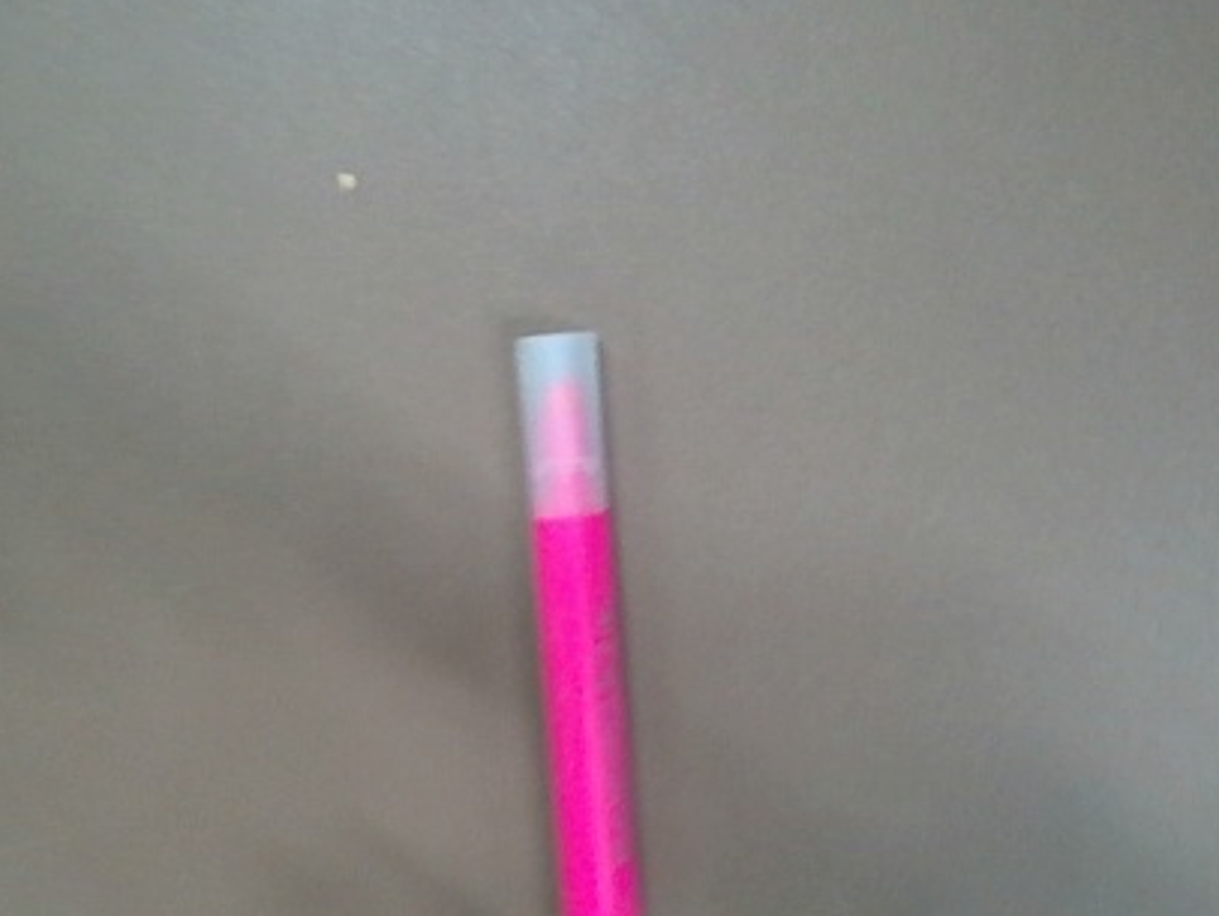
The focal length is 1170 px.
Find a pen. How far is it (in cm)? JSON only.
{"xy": [586, 686], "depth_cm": 23.3}
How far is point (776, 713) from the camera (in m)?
0.24
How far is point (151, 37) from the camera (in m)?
0.23
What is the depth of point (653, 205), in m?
0.22
